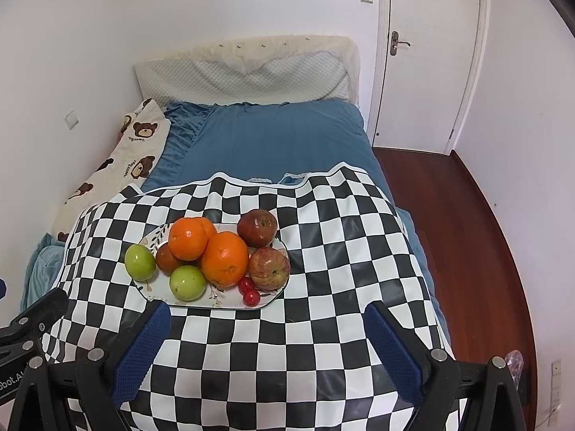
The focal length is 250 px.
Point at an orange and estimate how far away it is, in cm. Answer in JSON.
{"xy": [187, 235], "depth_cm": 34.1}
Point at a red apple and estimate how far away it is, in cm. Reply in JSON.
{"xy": [268, 267], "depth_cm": 35.9}
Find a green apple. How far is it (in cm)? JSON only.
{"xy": [139, 258], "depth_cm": 35.3}
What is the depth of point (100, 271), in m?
0.373
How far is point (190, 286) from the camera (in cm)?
34.6
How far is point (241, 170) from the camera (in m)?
1.096
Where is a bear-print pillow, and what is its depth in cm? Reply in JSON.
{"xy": [139, 149], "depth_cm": 118.1}
